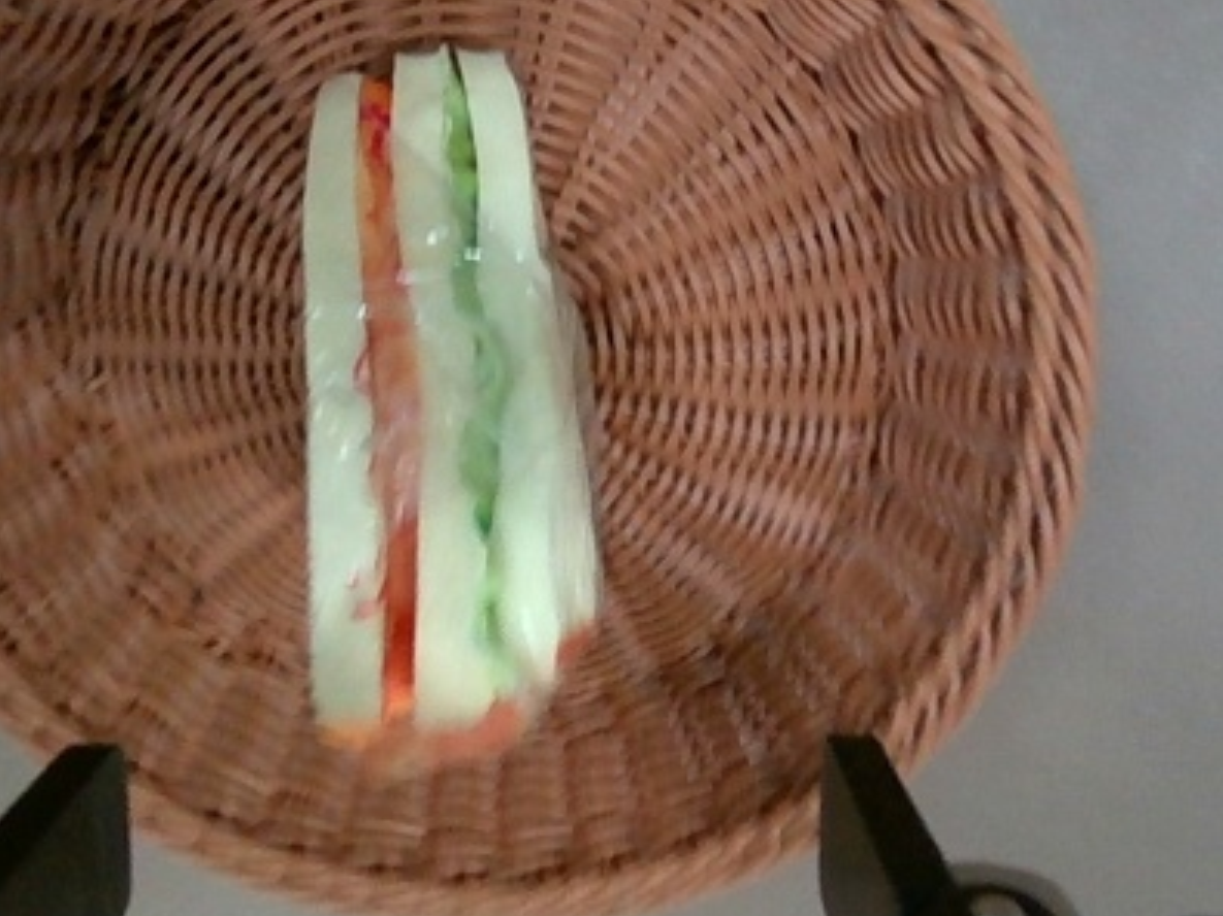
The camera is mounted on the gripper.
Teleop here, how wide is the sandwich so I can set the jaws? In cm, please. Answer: I'd put it at 5.2 centimeters.
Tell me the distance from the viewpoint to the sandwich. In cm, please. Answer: Around 21.9 centimeters.
